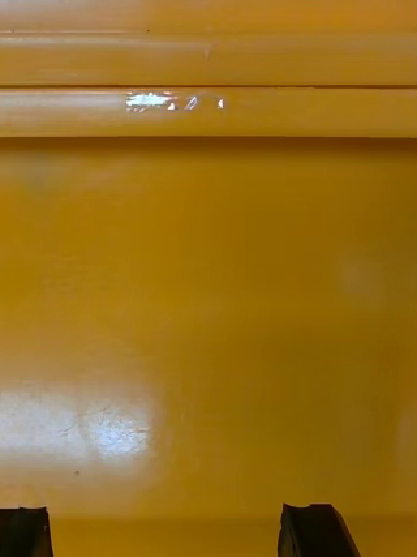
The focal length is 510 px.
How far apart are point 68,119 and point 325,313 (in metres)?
0.161

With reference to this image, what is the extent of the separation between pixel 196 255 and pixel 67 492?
0.532 feet

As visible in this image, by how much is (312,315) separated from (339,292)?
0.69 inches

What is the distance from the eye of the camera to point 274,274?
25.4cm

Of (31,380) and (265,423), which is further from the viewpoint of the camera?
(265,423)

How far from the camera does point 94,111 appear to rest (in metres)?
0.162

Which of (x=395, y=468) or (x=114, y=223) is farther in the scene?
(x=395, y=468)

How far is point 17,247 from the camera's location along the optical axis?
23.9 cm

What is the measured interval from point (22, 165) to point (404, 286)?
0.193m

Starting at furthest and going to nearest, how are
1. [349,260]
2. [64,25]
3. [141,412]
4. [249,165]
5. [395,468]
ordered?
[395,468]
[141,412]
[349,260]
[249,165]
[64,25]

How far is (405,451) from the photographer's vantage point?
0.299 meters

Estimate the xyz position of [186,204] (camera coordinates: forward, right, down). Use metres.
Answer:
(0.239, -0.010, -0.034)

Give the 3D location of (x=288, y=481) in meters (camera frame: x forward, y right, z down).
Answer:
(0.301, 0.046, 0.118)

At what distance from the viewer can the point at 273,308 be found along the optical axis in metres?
0.261

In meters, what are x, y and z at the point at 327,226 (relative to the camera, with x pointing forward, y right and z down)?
(0.248, 0.056, -0.025)

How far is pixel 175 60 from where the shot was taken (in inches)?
6.25

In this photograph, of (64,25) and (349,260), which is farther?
(349,260)

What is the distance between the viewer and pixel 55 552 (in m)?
0.307

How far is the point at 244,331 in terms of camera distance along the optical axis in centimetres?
26.4

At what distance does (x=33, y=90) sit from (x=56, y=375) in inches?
6.10

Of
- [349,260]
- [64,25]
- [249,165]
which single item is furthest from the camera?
[349,260]

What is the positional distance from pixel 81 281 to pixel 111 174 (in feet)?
0.179

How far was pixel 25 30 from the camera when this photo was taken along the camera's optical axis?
0.207 metres
